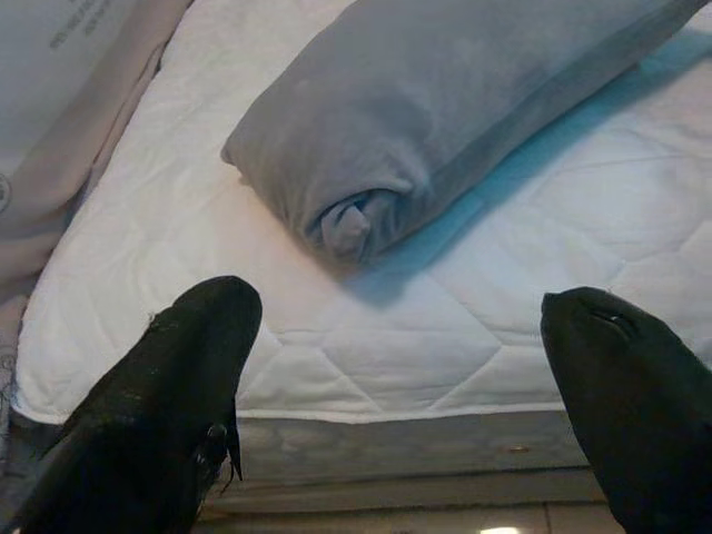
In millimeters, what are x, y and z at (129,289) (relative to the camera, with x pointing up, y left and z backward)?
(-25, 244, -480)

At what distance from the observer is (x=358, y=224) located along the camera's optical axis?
1.014ft

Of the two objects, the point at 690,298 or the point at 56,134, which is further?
the point at 56,134

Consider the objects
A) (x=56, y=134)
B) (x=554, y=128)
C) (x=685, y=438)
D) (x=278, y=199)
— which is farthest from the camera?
(x=56, y=134)

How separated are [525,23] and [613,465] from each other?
0.335 meters

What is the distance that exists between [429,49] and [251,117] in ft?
0.559

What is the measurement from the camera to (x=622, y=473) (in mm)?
71

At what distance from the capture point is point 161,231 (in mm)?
515

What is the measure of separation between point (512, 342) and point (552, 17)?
0.797 feet

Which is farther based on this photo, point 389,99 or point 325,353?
point 325,353

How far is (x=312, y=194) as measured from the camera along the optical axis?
314mm

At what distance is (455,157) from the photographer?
1.065 ft

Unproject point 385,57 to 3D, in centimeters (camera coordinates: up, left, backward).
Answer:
(14.7, -1.8, -31.9)

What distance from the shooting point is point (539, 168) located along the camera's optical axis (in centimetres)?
40.1

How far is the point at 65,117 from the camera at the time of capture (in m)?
0.658

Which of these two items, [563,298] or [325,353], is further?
[325,353]

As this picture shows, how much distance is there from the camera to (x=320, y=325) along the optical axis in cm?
39.8

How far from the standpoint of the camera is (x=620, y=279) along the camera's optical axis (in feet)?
1.123

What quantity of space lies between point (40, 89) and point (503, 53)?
0.642 metres

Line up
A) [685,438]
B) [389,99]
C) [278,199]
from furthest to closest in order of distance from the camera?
1. [278,199]
2. [389,99]
3. [685,438]

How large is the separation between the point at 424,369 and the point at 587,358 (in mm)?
303

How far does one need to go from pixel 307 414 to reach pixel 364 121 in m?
0.261

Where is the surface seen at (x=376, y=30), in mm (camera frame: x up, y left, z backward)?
(178, -13, -340)
